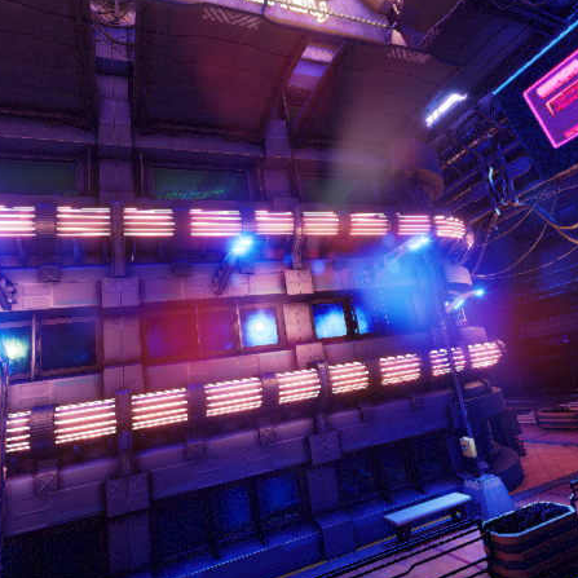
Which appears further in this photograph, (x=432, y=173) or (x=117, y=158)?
(x=432, y=173)

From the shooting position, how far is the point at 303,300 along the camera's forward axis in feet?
42.7

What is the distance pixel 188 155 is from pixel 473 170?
46.5 ft

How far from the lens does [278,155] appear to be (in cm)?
1357

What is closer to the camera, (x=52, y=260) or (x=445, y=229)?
(x=52, y=260)

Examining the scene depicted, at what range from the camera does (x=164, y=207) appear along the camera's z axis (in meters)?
11.9

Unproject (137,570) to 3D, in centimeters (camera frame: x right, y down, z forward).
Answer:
(-342, 637, 999)

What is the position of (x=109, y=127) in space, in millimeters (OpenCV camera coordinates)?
(-5146, -4679, 11760)

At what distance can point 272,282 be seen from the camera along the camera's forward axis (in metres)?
12.5

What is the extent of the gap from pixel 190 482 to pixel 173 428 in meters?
1.46

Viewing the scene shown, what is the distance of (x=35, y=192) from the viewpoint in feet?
37.6

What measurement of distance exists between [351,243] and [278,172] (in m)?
3.51

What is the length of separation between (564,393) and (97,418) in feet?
128

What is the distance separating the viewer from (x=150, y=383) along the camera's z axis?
10644 mm

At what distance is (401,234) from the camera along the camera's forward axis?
14.0 m

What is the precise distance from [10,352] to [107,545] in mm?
5055

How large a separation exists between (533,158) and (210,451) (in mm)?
16342

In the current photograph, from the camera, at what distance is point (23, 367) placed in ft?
34.1

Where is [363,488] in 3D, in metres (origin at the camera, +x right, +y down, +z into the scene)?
(2.25, 5.86, 12.64)

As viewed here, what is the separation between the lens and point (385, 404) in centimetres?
1283

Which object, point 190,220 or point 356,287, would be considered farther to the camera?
point 356,287

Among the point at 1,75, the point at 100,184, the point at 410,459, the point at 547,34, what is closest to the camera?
the point at 1,75

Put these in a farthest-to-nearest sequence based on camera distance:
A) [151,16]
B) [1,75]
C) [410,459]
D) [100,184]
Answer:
1. [410,459]
2. [100,184]
3. [1,75]
4. [151,16]
